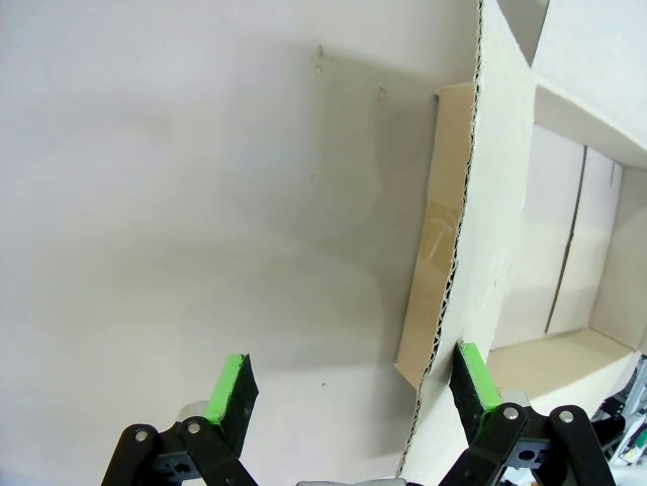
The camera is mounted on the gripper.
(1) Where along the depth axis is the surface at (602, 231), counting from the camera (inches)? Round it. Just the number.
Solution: 16
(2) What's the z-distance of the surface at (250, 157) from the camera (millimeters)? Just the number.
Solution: 247
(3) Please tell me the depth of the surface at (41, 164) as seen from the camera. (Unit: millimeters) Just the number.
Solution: 199
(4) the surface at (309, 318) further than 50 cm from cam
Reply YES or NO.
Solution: NO
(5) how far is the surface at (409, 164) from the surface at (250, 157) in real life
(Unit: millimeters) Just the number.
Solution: 127
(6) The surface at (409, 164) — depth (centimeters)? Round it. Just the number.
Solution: 29
